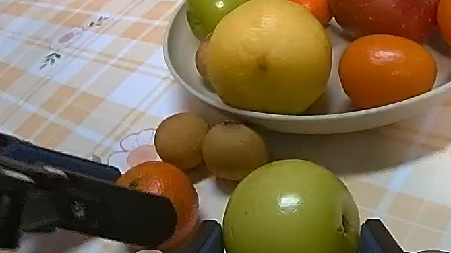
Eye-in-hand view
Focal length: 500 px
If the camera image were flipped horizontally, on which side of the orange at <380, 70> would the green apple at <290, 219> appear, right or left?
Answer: Right.
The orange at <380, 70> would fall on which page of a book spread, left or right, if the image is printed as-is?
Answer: Right.
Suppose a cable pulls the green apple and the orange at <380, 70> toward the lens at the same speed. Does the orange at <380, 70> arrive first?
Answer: No.
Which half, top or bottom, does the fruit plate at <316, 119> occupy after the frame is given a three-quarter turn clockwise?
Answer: Top.
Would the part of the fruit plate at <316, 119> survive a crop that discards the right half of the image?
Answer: No.
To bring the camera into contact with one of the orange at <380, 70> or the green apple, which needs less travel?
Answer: The green apple.
